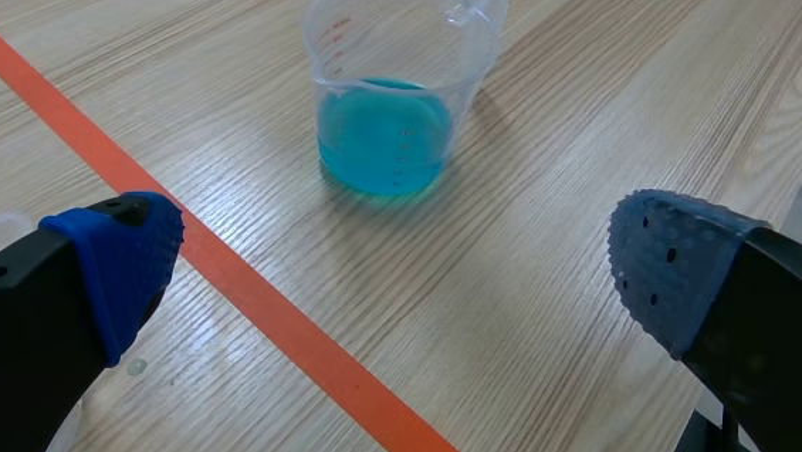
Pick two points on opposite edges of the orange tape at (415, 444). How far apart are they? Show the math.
Real size ≈ 2.0 cm
Edges: (207, 280), (234, 251)
Apparent size = √((234 − 207)² + (280 − 251)²) = 40 px
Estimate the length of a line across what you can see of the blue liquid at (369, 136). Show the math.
Real size ≈ 6.9 cm
Edges: (318, 136), (450, 136)
Apparent size = 450 − 318 = 132 px
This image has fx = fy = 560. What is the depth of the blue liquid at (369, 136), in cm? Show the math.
Distance = focal length × real size ÷ apparent size = 560 × 6.9 ÷ 132 = 29.3 cm
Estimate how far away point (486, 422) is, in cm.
23.6
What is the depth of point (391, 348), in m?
0.254
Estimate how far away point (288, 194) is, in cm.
30.7
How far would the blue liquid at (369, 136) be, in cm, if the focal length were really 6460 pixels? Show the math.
Distance = focal length × real size ÷ apparent size = 6460 × 6.9 ÷ 132 = 337.7 cm
